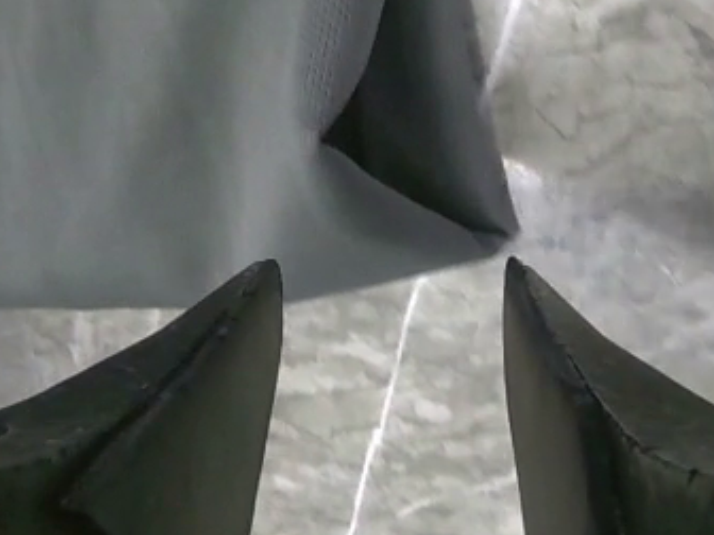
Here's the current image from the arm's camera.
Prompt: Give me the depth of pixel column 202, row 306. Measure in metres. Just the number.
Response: 0.123

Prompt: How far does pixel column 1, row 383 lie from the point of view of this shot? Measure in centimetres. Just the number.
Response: 31.4

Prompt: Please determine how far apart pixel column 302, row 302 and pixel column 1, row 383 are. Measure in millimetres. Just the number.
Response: 149

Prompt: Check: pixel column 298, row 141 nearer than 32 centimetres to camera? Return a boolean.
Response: True

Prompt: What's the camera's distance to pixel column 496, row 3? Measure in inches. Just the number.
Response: 6.3

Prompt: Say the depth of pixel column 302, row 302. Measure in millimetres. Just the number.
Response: 222

